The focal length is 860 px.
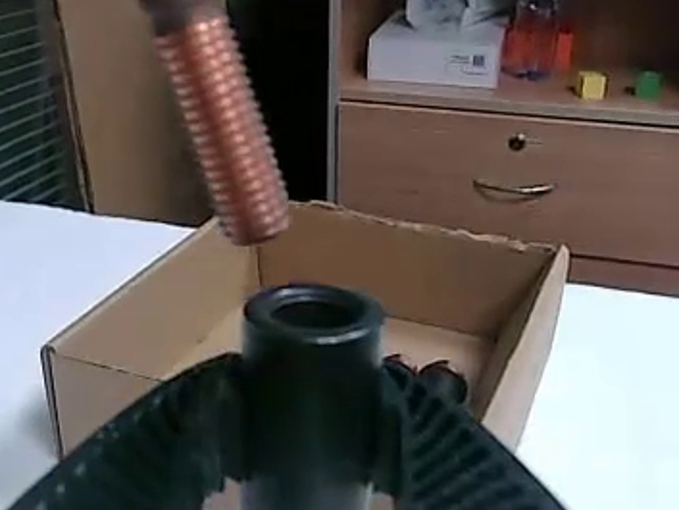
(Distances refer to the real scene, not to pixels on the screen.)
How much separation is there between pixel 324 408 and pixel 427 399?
0.049 ft

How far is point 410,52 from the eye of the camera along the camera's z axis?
146.6cm

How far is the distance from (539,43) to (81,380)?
1.326 m

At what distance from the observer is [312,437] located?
0.126 metres

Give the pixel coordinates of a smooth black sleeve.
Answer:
(314, 372)

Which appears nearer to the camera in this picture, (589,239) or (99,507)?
(99,507)

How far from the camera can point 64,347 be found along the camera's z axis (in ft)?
1.083

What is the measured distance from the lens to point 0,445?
360 millimetres

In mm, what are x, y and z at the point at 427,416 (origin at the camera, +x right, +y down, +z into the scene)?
(12, 22, 119)

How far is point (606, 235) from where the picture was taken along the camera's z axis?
1.420m

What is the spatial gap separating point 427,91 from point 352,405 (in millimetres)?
1357

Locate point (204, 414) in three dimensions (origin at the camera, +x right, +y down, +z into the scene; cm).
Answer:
(-1.8, 2.2, 11.8)

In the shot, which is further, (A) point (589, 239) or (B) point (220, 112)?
(A) point (589, 239)

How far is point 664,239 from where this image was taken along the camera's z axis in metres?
1.400

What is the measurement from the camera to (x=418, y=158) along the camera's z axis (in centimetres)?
143.8

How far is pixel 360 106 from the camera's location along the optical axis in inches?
55.92

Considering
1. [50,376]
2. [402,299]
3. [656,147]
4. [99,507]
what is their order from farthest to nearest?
[656,147] > [402,299] > [50,376] > [99,507]
